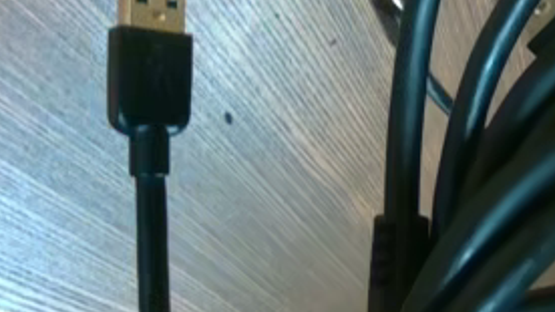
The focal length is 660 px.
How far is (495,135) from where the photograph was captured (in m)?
0.091

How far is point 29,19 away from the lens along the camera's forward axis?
0.757 ft

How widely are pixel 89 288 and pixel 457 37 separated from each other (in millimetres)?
218

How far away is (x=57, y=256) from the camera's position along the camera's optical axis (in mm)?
313

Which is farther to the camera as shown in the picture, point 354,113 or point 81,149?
point 354,113

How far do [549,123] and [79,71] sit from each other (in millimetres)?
198

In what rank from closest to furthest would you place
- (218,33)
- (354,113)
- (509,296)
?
1. (509,296)
2. (218,33)
3. (354,113)

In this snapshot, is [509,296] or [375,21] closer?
[509,296]

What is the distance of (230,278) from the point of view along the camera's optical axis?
386 millimetres

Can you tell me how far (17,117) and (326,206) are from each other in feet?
0.576

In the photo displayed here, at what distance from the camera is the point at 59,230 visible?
0.302m

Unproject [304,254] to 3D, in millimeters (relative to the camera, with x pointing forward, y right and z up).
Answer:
(402, 18, -60)

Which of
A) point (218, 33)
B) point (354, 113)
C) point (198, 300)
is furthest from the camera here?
point (198, 300)

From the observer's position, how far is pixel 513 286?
0.246ft

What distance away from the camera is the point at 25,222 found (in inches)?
11.48

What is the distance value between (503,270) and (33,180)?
23.5 centimetres

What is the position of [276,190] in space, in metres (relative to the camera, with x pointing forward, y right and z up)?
(0.347, 0.001, -0.018)

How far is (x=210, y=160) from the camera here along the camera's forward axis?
1.022 feet

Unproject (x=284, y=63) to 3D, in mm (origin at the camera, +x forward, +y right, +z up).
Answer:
(289, 4, 40)

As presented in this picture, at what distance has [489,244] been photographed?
8.0cm

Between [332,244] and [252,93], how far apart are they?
0.149 meters

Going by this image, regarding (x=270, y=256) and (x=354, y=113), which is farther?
(x=270, y=256)

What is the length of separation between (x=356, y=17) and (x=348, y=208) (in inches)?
5.43
